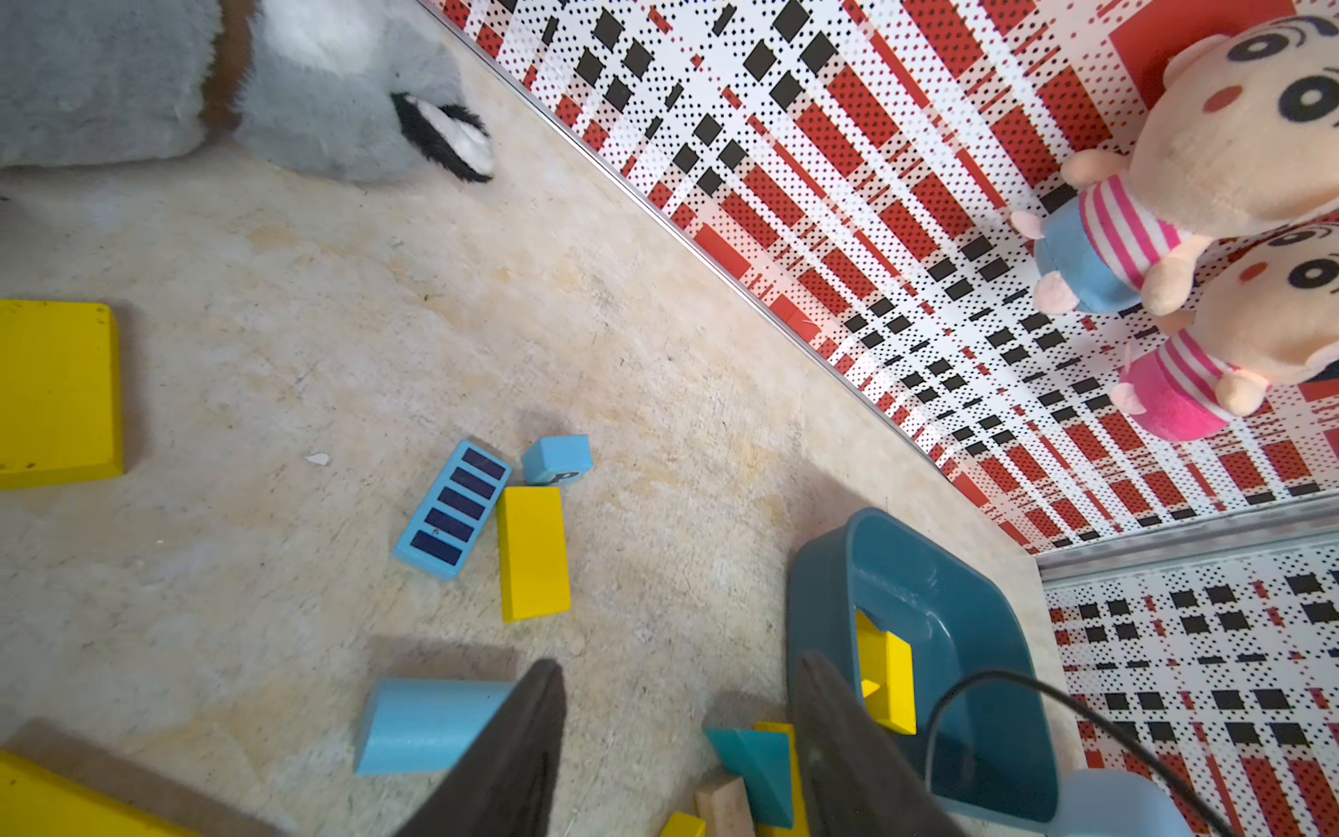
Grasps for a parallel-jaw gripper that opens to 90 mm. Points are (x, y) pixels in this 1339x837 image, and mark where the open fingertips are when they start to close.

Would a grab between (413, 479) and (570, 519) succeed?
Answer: Yes

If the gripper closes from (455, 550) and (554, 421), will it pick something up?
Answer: No

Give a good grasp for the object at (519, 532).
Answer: [[432, 451], [577, 545]]

